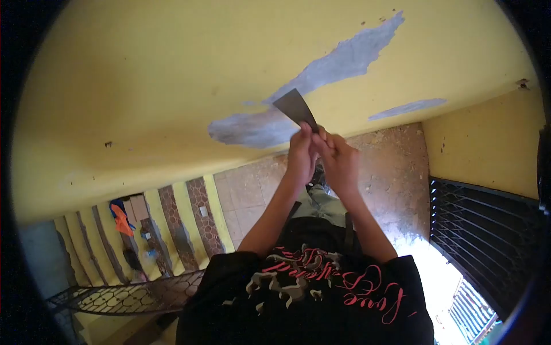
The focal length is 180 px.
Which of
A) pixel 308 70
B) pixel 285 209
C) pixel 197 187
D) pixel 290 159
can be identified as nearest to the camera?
pixel 308 70

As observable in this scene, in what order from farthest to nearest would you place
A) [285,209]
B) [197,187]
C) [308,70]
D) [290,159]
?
[197,187] → [285,209] → [290,159] → [308,70]

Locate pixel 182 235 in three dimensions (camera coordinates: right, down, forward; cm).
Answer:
(-115.9, 77.6, 171.9)

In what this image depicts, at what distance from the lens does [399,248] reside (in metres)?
1.70

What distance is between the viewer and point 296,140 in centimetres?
32.3

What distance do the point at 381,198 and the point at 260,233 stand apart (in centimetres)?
176.5

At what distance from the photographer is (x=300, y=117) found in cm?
29.7

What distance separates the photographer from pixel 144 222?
4.964ft

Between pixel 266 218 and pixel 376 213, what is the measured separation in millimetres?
1738

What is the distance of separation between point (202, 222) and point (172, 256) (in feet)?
2.02

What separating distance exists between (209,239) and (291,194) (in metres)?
1.93

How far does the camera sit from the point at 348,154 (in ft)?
0.98

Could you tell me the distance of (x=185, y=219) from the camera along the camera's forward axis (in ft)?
5.66

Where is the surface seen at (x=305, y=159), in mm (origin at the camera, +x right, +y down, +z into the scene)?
(42, -18, 316)

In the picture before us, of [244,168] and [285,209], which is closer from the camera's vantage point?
[285,209]

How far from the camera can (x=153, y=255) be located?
1.51 meters

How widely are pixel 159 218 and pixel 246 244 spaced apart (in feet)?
6.08

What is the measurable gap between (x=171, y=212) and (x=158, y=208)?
0.562 ft

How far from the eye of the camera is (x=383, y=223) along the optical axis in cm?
164.9

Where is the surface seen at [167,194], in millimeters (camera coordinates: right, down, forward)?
(-1323, 292, 1705)

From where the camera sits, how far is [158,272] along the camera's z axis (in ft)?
4.93

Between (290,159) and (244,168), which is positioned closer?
(290,159)
